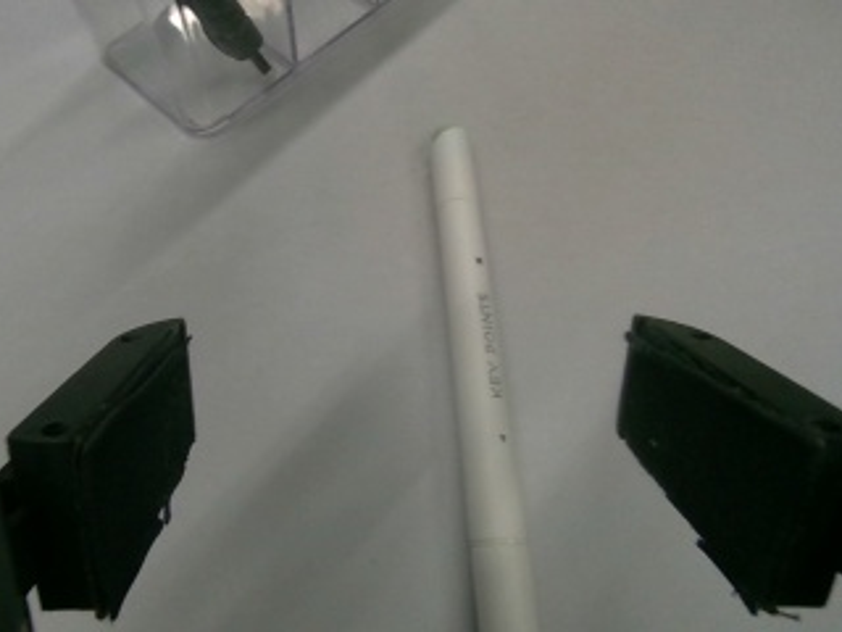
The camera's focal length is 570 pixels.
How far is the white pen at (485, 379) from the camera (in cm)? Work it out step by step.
True size ≈ 1.2 cm
Edges: (454, 383), (504, 377)
Size in the image = √((504 - 454)² + (383 - 377)²) = 50 px
Distance from the camera = focal length · true size / size in the image = 570 · 1.2 / 50 = 13.7 cm
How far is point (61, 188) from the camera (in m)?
0.179
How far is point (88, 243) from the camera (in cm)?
17.1
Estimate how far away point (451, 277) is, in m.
0.154
